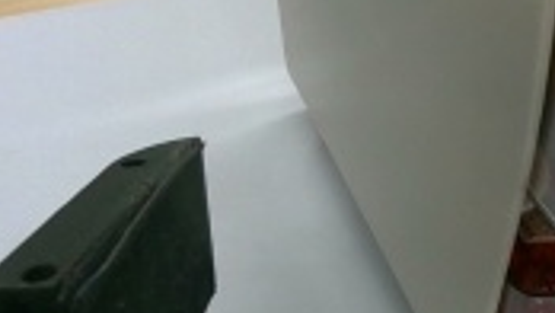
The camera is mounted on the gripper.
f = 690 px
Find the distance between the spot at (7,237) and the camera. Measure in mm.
267 mm
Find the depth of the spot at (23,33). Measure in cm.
35.7 cm
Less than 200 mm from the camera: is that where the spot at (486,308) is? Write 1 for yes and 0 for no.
1
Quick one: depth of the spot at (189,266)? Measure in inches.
3.7 in
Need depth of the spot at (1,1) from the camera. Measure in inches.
16.1 in
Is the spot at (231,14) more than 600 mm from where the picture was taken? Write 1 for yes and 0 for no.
0
